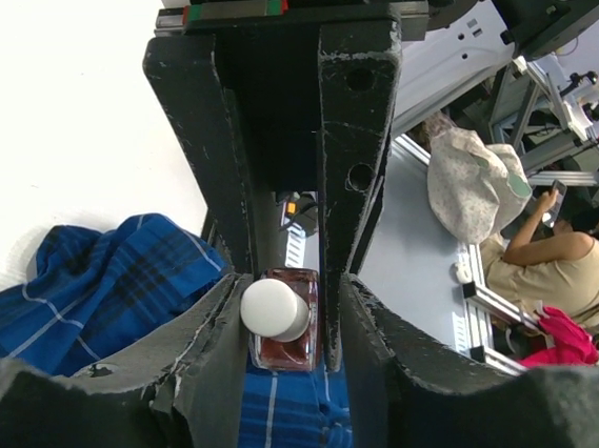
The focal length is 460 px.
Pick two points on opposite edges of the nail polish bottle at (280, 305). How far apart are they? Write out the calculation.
True span ≈ 3.4 cm
Endpoints: (279, 268), (282, 370)
Span in the image = sqrt((282 - 279)^2 + (370 - 268)^2) = 102 px
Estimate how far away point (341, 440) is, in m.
0.448
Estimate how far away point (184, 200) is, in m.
0.516
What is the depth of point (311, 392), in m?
0.355
